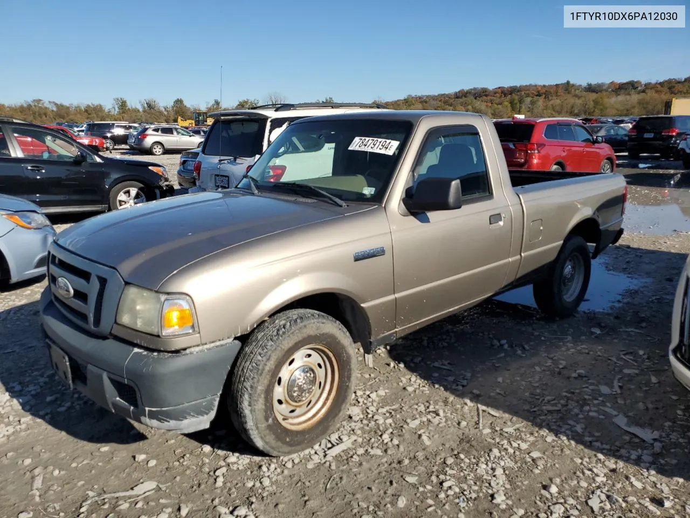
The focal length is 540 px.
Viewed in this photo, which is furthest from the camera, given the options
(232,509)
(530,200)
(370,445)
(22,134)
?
(22,134)

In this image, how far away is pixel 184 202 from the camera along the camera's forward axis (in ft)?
12.0

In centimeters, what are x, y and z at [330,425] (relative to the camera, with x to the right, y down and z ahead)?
(-9, 98, 316)

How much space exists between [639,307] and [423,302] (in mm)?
3040

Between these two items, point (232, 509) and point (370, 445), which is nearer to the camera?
point (232, 509)

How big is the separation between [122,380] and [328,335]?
3.53 feet

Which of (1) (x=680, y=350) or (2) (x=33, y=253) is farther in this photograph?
(2) (x=33, y=253)

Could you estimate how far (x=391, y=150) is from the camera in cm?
359

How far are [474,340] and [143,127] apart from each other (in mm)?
28679

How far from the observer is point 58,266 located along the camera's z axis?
314 cm

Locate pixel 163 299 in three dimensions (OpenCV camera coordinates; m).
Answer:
(-0.85, 0.19, 2.51)

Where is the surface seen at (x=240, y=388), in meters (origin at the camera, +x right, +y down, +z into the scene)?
(-0.52, 0.65, 2.69)

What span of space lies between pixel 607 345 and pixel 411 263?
2247 mm

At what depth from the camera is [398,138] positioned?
363cm

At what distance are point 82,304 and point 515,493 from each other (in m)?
2.45

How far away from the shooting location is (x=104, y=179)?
9.24 m

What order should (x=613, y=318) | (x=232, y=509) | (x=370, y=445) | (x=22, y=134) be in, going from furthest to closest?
(x=22, y=134) > (x=613, y=318) > (x=370, y=445) > (x=232, y=509)

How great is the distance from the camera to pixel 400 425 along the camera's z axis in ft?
11.1

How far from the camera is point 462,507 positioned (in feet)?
8.73

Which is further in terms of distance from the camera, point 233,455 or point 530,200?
point 530,200

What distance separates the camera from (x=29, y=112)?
64.2 meters

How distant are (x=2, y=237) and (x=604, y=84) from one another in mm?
85453

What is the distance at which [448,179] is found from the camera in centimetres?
328
